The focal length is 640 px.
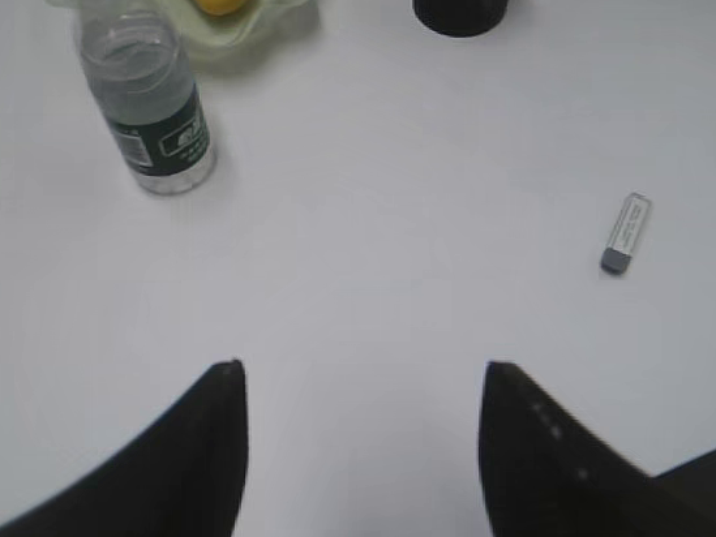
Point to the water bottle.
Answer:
[144, 97]

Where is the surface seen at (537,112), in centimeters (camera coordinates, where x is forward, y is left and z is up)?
(47.2, -13.3, 11.5)

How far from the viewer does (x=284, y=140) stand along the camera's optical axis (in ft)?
1.501

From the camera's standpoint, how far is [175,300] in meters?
0.399

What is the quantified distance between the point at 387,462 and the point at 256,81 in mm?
294

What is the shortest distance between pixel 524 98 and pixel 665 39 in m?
0.133

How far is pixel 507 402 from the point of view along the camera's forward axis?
10.2cm

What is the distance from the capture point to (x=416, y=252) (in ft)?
1.370

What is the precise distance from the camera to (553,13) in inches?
20.47

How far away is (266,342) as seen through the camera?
38.8 cm

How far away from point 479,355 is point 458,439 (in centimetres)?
5.2

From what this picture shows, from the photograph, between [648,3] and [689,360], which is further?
[648,3]

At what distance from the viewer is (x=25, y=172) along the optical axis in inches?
17.39

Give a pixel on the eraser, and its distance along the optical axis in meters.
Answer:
[626, 231], 0.416 meters

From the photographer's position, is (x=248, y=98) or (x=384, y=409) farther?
(x=248, y=98)

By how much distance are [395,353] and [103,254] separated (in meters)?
0.198

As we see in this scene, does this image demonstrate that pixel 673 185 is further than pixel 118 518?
Yes

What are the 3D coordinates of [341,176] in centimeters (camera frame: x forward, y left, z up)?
(44.4, 1.2, 6.4)

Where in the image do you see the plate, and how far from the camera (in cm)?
(273, 11), 46.6 cm

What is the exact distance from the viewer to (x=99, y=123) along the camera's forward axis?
0.462m
